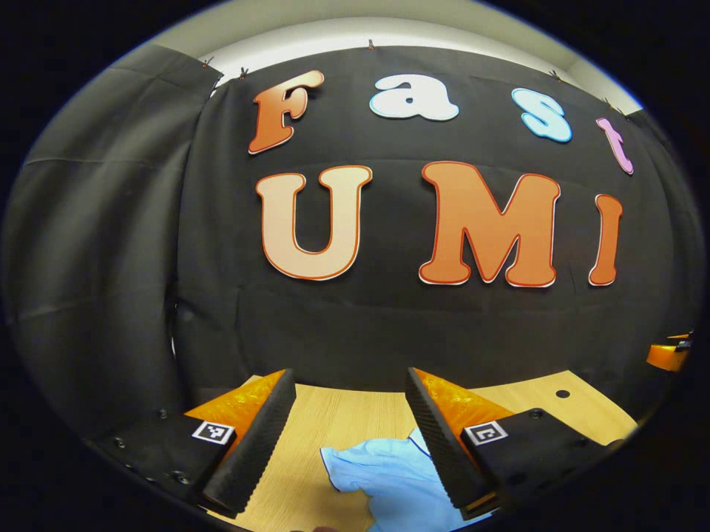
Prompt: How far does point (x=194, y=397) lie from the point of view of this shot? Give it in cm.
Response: 54.1 cm

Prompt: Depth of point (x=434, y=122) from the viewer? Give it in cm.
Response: 48.9 cm

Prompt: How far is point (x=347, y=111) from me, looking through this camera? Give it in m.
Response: 0.547 m

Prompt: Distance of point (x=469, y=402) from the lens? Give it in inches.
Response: 3.6 in

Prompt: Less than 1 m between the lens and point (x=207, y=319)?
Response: yep

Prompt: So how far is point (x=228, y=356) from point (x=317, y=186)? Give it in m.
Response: 0.664 m

